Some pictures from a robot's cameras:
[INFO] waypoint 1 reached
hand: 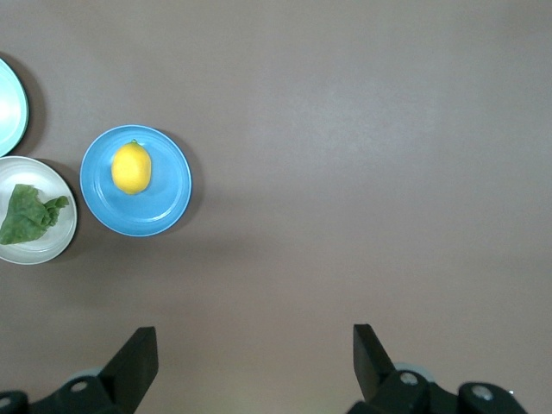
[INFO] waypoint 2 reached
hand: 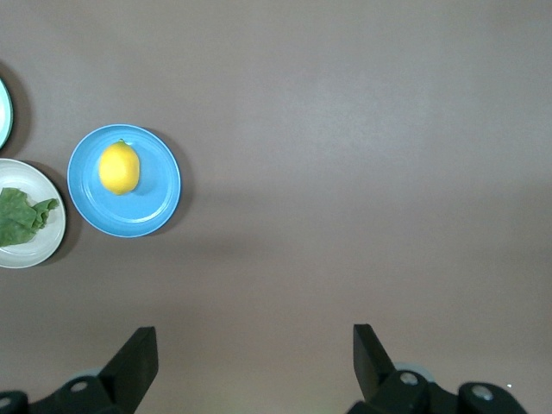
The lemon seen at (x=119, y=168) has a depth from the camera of 52.9 centimeters.
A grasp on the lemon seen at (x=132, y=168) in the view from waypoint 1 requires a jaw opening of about 6.7 centimeters.
